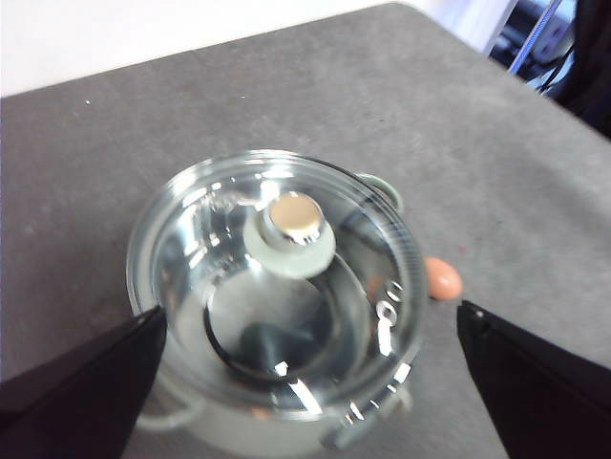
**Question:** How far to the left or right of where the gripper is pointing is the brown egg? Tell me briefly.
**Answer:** 6.1 inches to the right, more or less.

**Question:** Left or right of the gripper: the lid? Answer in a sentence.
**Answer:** The answer is left.

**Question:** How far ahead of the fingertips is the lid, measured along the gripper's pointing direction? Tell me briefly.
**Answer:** Something like 6.8 inches.

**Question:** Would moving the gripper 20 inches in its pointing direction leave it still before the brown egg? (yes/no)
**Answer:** No

